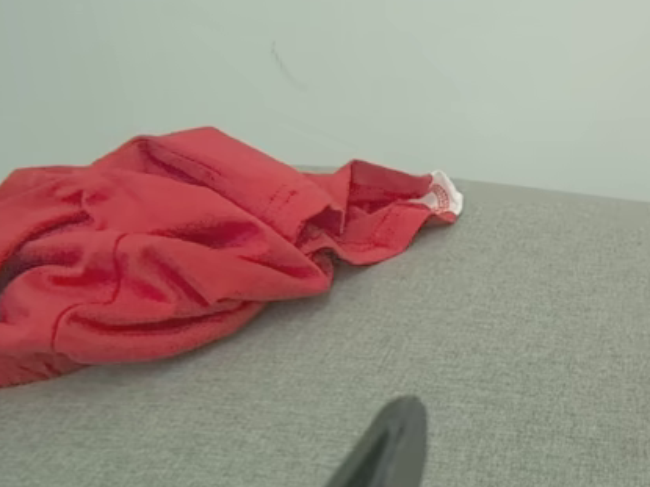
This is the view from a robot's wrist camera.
Question: Can you see whether the spot at pixel (75, 345) or the spot at pixel (39, 18) is farther from the camera?
Answer: spot at pixel (39, 18)

Question: Less than 36 cm between the lens and the spot at pixel (439, 403)?
Answer: Yes.

Question: Estimate the distance between the camera and the spot at pixel (320, 93). Answer in cm. Leave out the unit.
Answer: 68.9

Question: Estimate, in the real 3D scene, the distance from the spot at pixel (320, 93) to the spot at pixel (39, 18). Answer in cm. Leave out the unit.
Answer: 24.3

